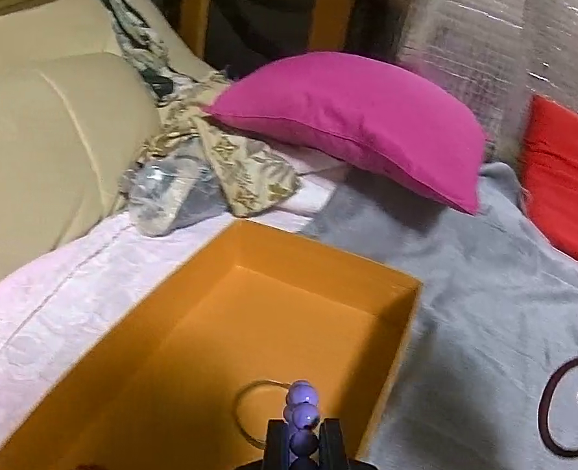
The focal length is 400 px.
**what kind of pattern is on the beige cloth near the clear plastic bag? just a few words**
a leafy, floral-looking print

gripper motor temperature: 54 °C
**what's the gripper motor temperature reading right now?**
the gripper motor is at 54 °c.

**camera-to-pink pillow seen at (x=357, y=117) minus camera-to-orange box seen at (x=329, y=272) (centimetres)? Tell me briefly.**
Approximately 10.4cm.

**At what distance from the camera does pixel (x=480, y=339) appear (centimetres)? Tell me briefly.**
Depth: 38.6cm.

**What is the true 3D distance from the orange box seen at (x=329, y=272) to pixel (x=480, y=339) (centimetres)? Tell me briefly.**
Somewhere around 18.1cm.

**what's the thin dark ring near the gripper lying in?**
it's lying inside the orange box.

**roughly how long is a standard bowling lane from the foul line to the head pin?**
it's about 60 feet, or a bit over 18 metres.

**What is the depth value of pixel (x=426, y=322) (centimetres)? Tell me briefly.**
Estimated at 39.3cm.

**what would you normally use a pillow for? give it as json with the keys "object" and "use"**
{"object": "pillow", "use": "resting your head on"}

